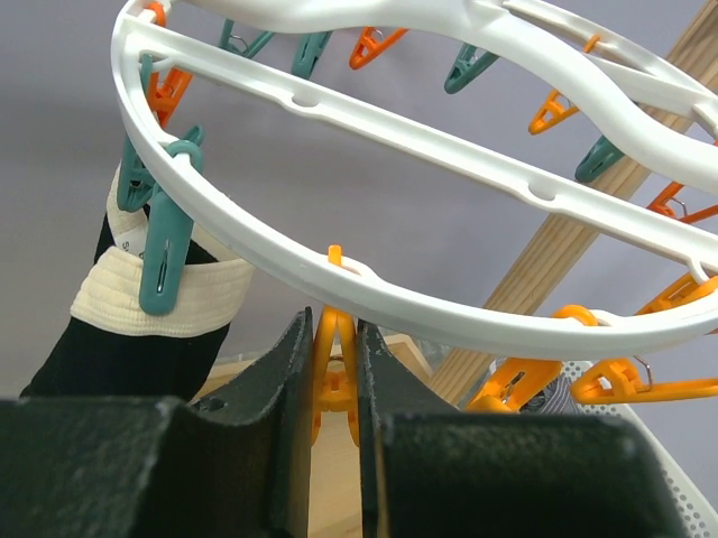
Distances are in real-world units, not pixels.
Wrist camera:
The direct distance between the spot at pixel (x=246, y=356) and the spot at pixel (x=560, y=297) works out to 22.2 in.
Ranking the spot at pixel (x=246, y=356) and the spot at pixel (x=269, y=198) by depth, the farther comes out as the spot at pixel (x=246, y=356).
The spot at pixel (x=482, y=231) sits 28.8 in from the camera.
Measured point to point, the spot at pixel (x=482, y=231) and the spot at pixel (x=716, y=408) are 16.5 in apart.
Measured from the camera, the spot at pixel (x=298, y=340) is 4.5 in away.
